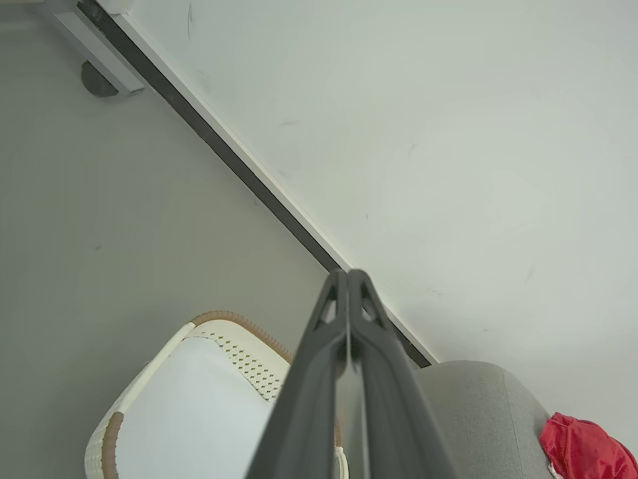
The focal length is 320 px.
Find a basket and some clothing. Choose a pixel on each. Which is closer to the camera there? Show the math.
Basket: at (233, 320), depth ≈ 43.8 cm
Clothing: at (587, 454), depth ≈ 52.4 cm
Comparison: 43.8 < 52.4
Answer: basket
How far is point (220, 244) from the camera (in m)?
0.670
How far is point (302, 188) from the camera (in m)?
0.795
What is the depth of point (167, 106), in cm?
72.3
